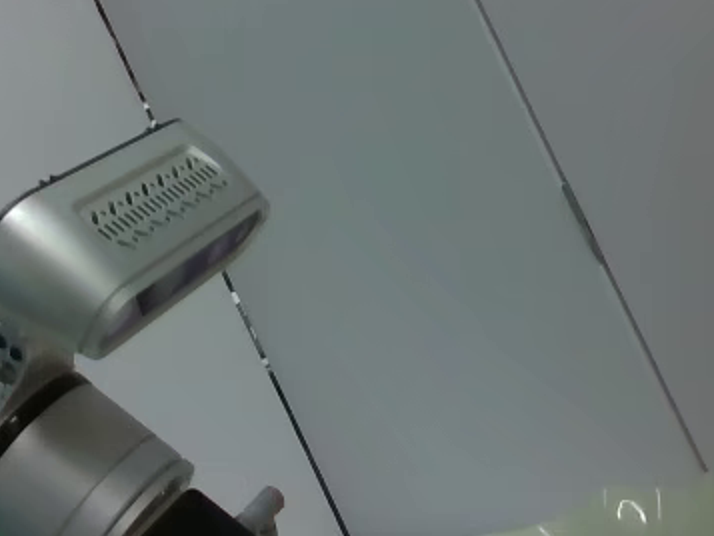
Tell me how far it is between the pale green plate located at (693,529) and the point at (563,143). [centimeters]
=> around 20.3 cm
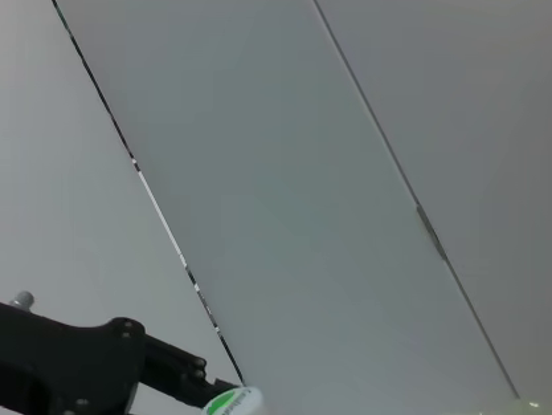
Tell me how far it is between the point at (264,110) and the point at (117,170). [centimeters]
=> around 28.2 cm
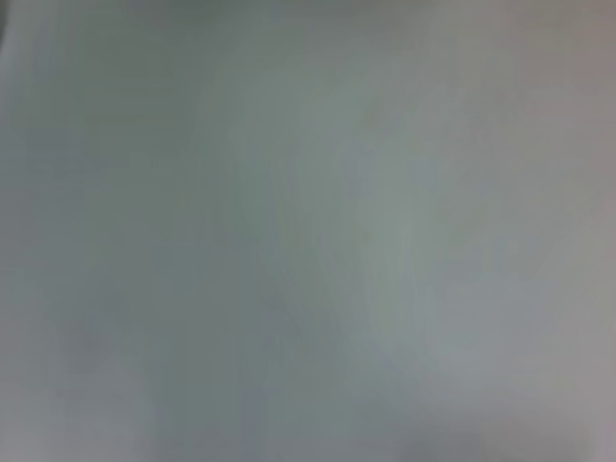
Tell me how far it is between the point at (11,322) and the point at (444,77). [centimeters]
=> around 12.2 cm
